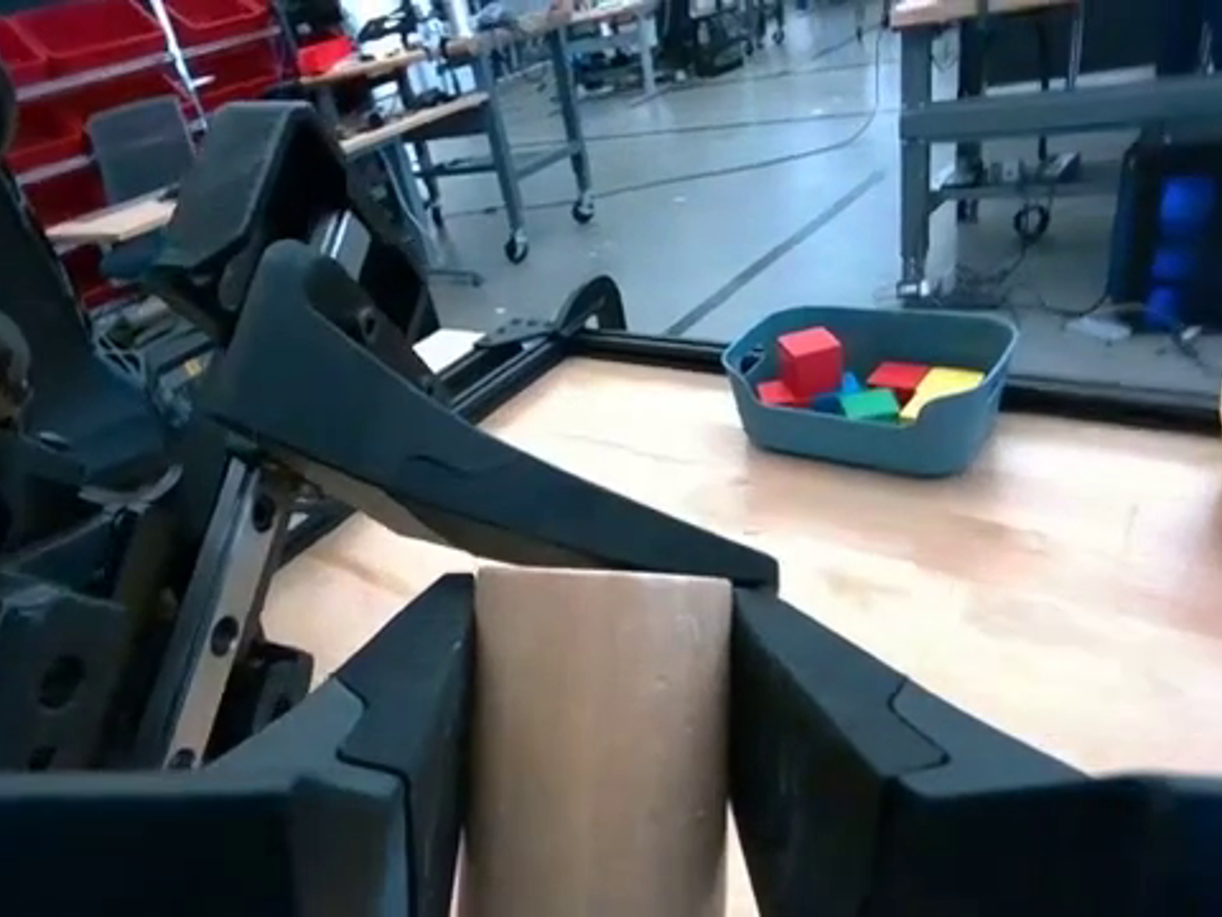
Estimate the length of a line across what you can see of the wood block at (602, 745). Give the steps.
True span ≈ 2.6 cm
Endpoints: (473, 741), (725, 750)
Apparent span = √((725 - 473)² + (750 - 741)²) = 252 px
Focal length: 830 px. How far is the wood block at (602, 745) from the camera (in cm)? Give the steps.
Depth = focal length × true span / apparent span = 830 × 2.6 / 252 = 8.6 cm
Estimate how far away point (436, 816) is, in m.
0.075
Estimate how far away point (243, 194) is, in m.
0.127
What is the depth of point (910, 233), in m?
2.610
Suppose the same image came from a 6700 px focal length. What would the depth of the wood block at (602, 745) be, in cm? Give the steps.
Depth = focal length × true span / apparent span = 6700 × 2.6 / 252 = 69.1 cm
